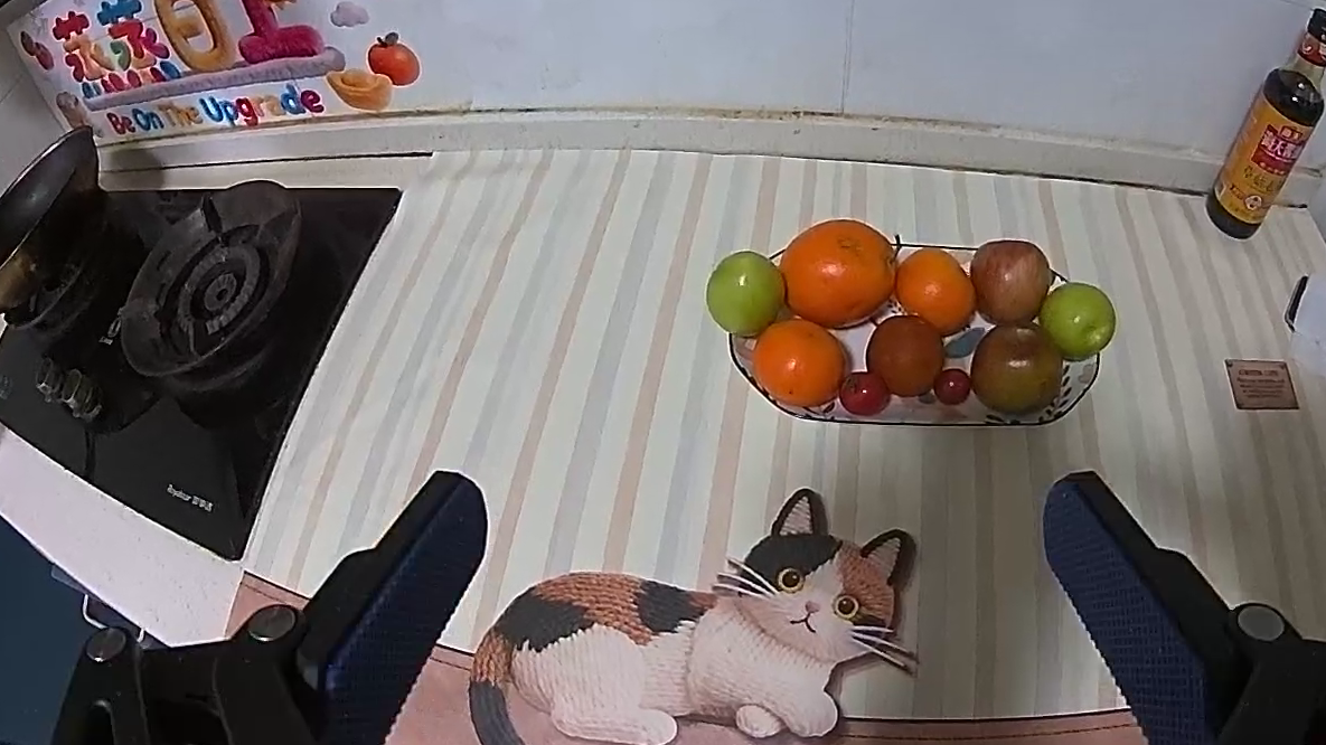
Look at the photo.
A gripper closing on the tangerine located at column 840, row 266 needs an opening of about 76 mm.
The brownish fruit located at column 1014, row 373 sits 419 mm from the camera.
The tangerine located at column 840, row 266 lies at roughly 455 mm from the camera.
